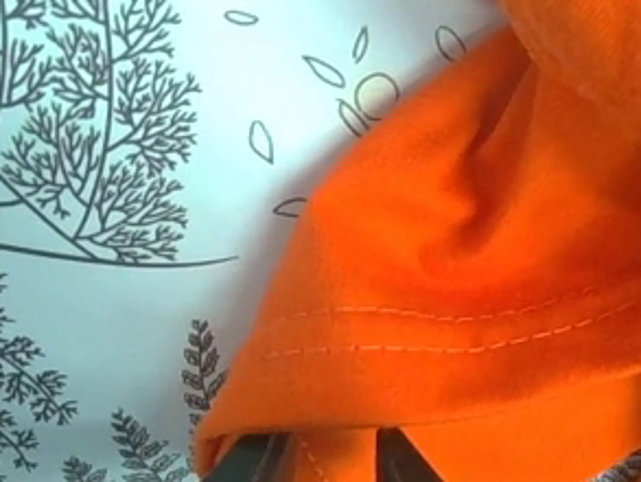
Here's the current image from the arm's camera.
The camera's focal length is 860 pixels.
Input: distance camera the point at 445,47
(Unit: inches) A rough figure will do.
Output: The point at 445,47 sits 5 inches from the camera.
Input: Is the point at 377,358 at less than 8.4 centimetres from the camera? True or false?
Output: false
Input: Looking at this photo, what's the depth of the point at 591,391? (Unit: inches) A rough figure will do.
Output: The point at 591,391 has a depth from the camera of 6 inches.
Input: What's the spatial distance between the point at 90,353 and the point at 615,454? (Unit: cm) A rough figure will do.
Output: The point at 90,353 and the point at 615,454 sit about 11 centimetres from each other.
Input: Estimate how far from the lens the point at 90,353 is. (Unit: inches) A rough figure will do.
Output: The distance between the lens and the point at 90,353 is 5 inches.
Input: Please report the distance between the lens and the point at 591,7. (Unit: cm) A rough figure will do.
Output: From the viewpoint of this photo, the point at 591,7 is 10 centimetres away.
